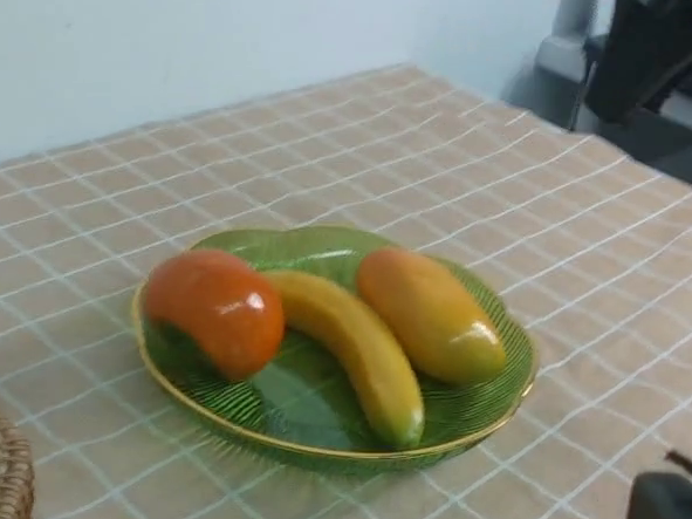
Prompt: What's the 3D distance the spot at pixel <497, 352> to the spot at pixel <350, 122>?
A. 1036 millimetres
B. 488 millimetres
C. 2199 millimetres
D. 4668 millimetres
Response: B.

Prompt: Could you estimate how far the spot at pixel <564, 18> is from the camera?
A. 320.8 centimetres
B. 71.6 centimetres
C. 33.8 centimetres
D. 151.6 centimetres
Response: D.

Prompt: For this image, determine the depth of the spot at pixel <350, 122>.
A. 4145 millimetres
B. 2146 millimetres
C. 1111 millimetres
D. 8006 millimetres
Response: C.

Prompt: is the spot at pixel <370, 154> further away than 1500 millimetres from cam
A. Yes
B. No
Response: B.

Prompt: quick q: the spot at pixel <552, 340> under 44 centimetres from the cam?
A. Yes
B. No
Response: B.

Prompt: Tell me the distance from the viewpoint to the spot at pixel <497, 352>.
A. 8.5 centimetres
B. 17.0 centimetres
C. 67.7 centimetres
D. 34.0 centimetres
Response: C.

